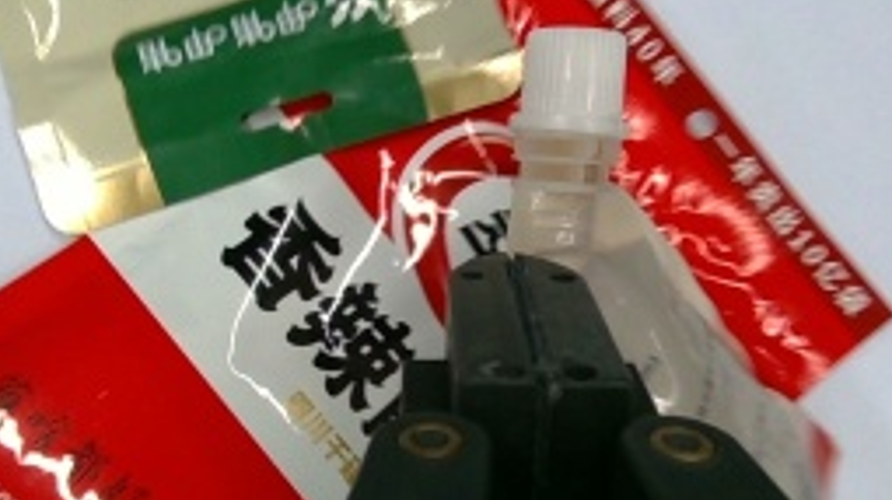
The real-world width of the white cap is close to 1.9 cm.
